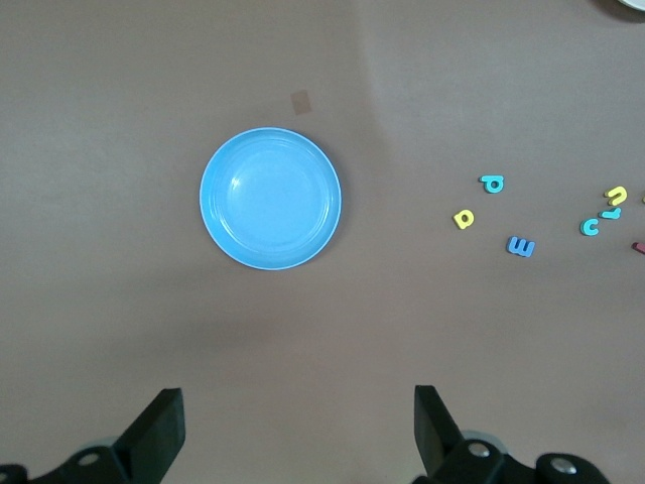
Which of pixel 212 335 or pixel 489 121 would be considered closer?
pixel 489 121

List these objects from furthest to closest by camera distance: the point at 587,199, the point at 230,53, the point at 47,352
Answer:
the point at 47,352, the point at 587,199, the point at 230,53

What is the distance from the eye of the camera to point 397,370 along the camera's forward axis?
61.5 centimetres

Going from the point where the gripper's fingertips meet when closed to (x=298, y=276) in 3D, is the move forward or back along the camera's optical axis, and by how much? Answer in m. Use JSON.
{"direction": "forward", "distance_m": 0.424}

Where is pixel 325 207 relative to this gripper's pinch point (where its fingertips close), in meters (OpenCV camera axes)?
(0.009, -0.119, 0.399)

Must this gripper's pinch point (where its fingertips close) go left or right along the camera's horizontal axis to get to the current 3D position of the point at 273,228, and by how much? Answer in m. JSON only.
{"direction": "left", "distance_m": 0.065}

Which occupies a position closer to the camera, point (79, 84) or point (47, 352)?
point (79, 84)

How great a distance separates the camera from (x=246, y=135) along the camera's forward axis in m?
0.53

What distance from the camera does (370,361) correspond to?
612 millimetres

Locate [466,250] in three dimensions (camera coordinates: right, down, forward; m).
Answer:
(0.209, 0.006, 0.581)

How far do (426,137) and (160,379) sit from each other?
0.55m

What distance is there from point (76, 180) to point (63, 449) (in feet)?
1.45

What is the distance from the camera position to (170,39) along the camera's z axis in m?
0.53

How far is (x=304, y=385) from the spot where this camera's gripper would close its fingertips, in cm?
48.3

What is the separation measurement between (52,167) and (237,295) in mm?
324

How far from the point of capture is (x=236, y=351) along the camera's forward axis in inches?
24.00

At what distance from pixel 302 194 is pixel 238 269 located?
14.9 cm

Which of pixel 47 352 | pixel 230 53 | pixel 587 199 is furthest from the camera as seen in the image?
pixel 47 352

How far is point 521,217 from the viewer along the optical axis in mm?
573

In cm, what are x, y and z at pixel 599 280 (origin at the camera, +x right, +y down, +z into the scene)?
(41.6, 5.2, 58.9)

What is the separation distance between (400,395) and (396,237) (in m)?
0.26

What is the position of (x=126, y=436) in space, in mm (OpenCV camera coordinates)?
(-60, 57, 116)

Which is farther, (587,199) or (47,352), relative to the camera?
(47,352)

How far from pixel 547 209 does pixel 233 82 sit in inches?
19.20

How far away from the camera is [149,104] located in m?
0.55

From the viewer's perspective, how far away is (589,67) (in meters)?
0.54

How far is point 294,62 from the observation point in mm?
535
